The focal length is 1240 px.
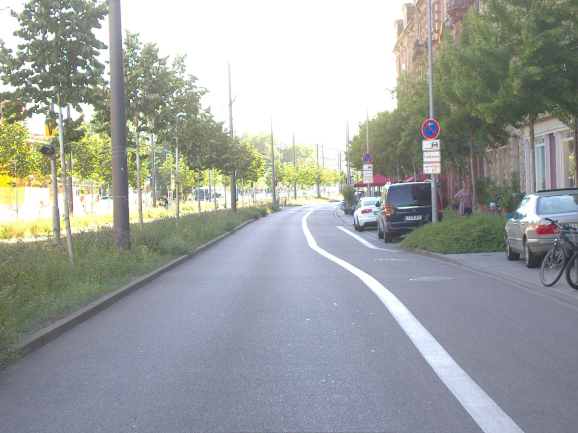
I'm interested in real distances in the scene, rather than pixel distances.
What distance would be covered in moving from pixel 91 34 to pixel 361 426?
14.4 m

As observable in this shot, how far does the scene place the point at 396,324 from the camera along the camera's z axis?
14.8 m

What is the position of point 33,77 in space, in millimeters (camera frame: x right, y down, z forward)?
(-4498, -2430, 21808)

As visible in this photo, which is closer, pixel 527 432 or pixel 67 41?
pixel 527 432

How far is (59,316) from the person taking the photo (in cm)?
1435

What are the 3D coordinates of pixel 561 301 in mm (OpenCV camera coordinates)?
(3855, 1201, 17472)

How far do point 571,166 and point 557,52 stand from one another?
816 inches

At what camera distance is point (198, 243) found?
118 ft

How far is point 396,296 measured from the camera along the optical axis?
18.8m

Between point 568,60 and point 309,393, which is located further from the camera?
point 568,60

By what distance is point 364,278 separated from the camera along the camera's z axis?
23.1 m

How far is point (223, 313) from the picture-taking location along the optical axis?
53.2 ft

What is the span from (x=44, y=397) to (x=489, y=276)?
15102 millimetres

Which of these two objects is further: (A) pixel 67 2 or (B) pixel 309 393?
(A) pixel 67 2

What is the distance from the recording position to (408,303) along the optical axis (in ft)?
57.3

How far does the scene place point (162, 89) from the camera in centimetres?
3104

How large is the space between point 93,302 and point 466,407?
8070mm

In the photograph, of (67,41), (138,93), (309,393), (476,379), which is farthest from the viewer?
(138,93)

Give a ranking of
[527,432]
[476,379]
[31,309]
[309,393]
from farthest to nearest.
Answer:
1. [31,309]
2. [476,379]
3. [309,393]
4. [527,432]

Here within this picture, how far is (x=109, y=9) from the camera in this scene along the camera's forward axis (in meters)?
21.5

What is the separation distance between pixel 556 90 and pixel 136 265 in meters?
13.4

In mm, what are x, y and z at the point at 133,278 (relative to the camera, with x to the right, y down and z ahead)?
(-2786, 1095, 22191)

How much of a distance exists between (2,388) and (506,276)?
563 inches
